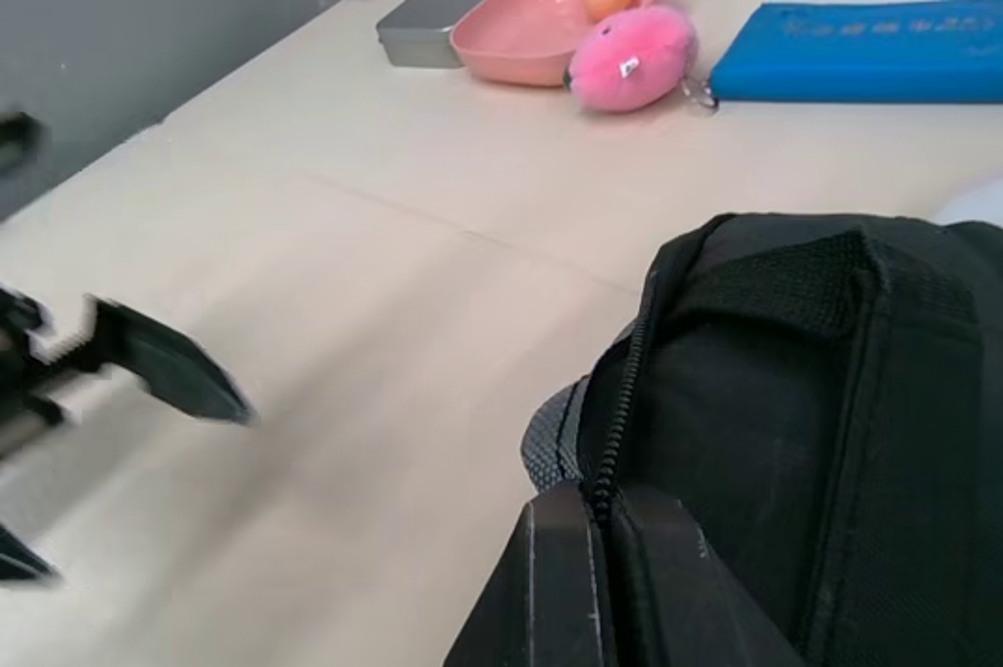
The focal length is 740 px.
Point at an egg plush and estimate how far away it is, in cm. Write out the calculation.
Pixel: (634, 56)
Edges: (571, 88), (693, 27)
Size in pixels = sqrt((693 - 571)**2 + (88 - 27)**2) = 136 px
True size ~ 7.7 cm
Distance = focal length * true size / size in pixels = 740 * 7.7 / 136 = 41.9 cm
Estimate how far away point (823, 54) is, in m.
0.410
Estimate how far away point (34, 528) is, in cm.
31.6
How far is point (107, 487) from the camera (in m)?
0.323
